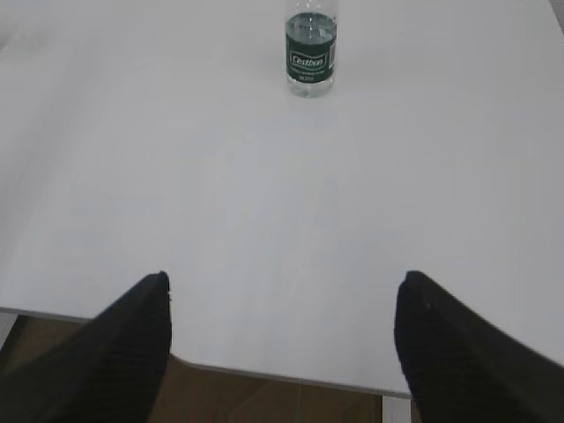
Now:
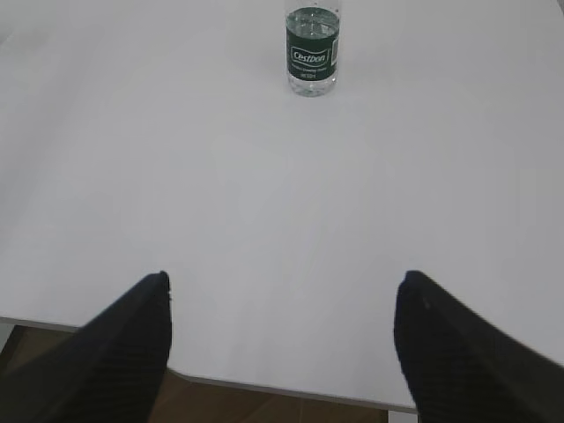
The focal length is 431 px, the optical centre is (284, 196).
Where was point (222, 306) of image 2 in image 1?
[223, 299]
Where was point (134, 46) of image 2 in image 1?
[138, 45]
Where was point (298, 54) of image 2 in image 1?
[297, 58]
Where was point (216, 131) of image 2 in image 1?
[218, 131]
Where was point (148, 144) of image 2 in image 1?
[153, 143]
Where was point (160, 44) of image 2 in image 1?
[164, 43]
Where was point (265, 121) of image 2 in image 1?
[265, 121]
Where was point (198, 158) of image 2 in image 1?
[201, 157]
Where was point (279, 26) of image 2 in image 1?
[279, 26]
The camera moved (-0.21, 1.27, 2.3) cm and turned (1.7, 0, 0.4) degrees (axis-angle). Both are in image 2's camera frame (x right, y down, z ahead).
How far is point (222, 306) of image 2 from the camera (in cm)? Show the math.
In image 1: (223, 299)
Lens distortion: small
With the camera's turn undone = (223, 299) rotated by (-1.7, 0, -0.4) degrees = (223, 313)
Parallax in y = 313 - 306 = 7 px, too small to triangulate
Depth by eye: about 35.5 cm
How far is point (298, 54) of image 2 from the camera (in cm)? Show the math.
In image 1: (297, 58)
Lens distortion: small
With the camera's turn undone = (297, 58) rotated by (-1.7, 0, -0.4) degrees = (296, 72)
Parallax in y = 72 - 54 = 18 px
Pixels from centre = 72 - 196 = -124 px
Depth = (focal length * move down - pixels from centre * move ahead) / parallax = (431 * 1.27 - (-124) * 2.3) / 18 = (547.37 - (-285.2)) / 18 = 832.57 / 18 = 46.3 cm
